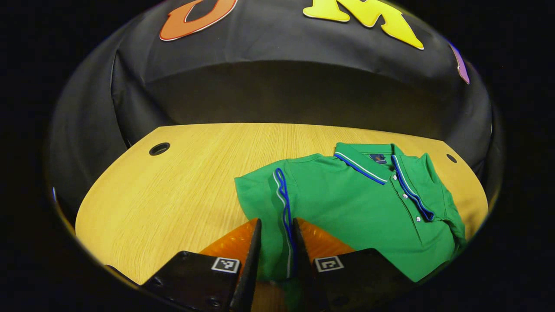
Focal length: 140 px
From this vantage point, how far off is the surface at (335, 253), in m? Looking through the camera, the surface at (335, 253) is about 0.064m away.
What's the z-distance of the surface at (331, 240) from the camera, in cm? The distance from the camera to the surface at (331, 240) is 8.2cm.
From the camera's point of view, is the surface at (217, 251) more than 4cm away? yes
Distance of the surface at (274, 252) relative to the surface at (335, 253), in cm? Taking depth into account, the surface at (335, 253) and the surface at (274, 252) are 7.6cm apart.
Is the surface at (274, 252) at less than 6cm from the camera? no
